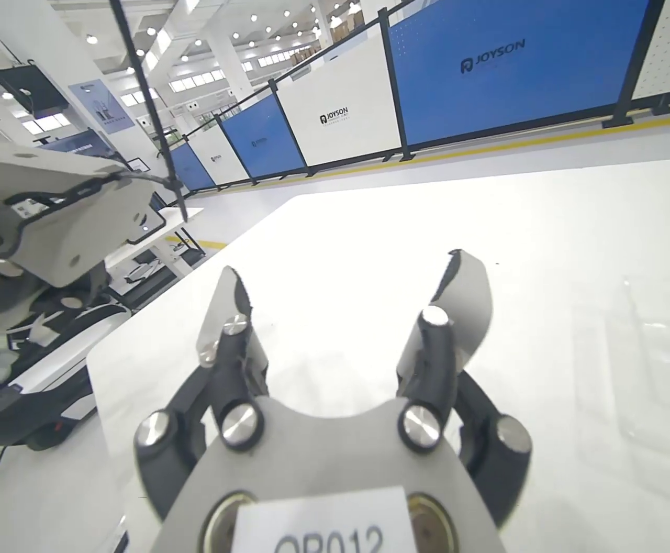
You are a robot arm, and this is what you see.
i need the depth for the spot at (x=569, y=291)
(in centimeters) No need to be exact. 21 cm.
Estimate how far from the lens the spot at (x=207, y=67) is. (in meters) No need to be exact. 5.05 m.
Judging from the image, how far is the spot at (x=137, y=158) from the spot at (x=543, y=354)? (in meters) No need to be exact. 6.06 m.
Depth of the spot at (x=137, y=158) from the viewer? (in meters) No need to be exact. 4.33 m.
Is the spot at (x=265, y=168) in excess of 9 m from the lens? No.
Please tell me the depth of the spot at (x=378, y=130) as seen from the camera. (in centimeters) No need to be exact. 240 cm.
